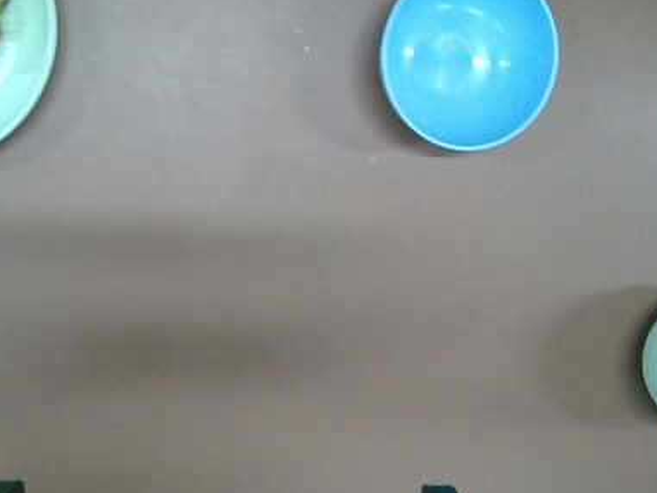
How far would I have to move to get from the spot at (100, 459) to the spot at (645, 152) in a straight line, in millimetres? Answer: 523 mm.
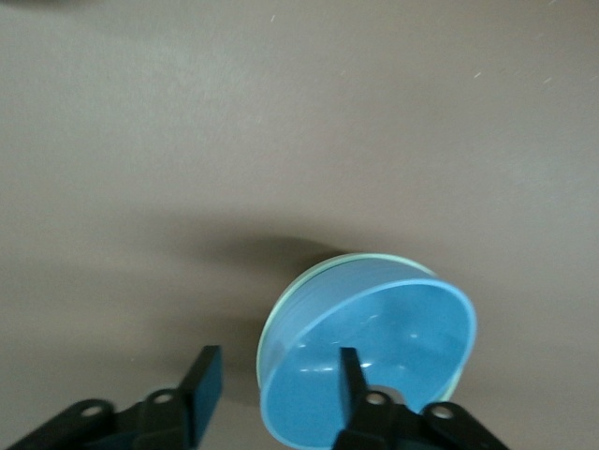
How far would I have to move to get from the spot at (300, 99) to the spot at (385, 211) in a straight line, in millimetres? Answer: 99 mm.
